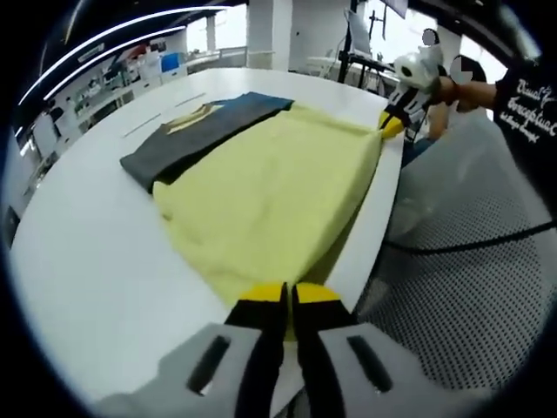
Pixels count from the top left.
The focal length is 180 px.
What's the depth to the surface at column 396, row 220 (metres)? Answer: Around 0.188 m.
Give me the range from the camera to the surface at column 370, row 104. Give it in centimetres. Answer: Around 46.8 cm.
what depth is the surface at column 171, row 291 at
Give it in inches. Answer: Around 4.9 in.
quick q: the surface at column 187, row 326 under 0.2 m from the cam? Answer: Yes.
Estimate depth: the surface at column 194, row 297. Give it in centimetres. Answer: Around 12.6 cm.
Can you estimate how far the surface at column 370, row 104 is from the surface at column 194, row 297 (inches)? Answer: Around 24.4 in.
